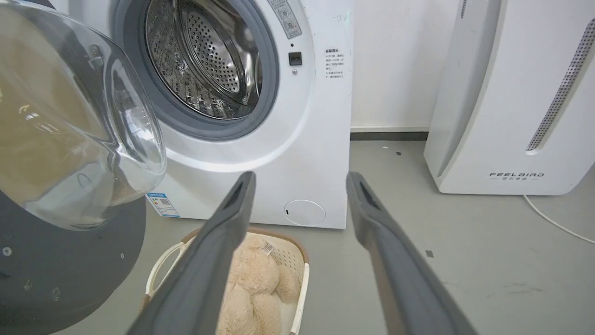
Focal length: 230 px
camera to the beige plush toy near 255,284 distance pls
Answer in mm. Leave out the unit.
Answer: 469
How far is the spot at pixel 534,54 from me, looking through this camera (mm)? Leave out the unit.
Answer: 438
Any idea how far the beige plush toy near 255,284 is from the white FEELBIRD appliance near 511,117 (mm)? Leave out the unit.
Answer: 698
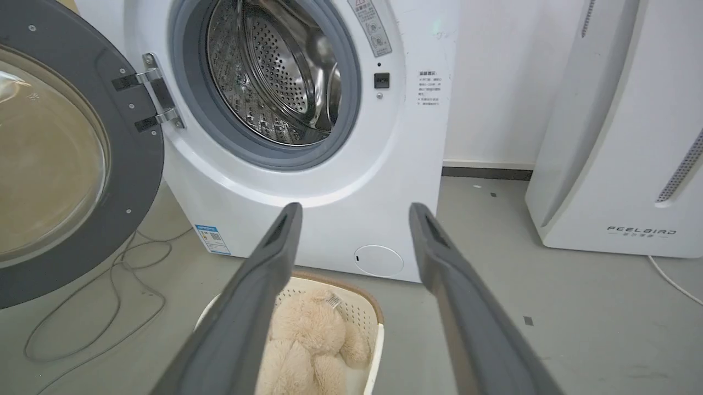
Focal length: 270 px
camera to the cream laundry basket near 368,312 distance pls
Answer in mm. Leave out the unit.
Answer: 485
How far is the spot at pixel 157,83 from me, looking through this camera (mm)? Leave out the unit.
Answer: 485
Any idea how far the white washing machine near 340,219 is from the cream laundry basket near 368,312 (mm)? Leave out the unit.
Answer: 188
